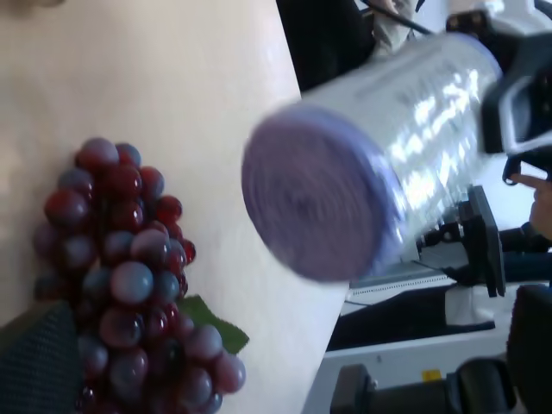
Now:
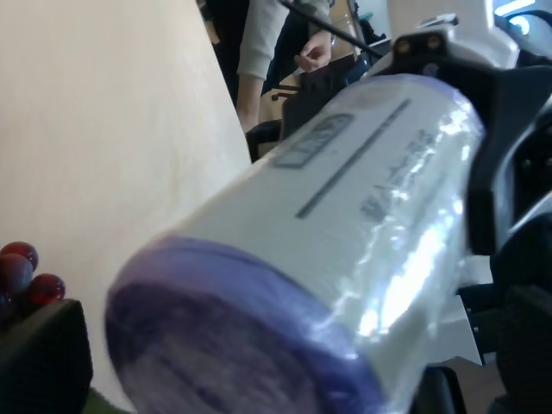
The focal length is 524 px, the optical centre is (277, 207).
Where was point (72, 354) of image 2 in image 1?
on the gripper
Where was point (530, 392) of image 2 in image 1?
on the gripper
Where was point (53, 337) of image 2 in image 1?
on the gripper
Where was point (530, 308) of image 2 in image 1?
on the gripper
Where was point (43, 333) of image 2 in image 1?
on the gripper
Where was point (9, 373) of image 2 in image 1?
on the gripper
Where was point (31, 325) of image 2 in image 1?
on the gripper
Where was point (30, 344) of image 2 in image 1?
on the gripper
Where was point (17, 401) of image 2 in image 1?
on the gripper
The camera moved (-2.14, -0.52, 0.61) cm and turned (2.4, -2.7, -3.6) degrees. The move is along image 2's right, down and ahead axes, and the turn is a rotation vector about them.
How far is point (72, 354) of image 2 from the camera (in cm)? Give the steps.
Same point in image 1: it moves with the camera, so can't triangulate
Depth by eye: about 10.7 cm
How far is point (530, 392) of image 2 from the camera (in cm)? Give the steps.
Same point in image 1: it moves with the camera, so can't triangulate
Depth by eye: about 10.6 cm
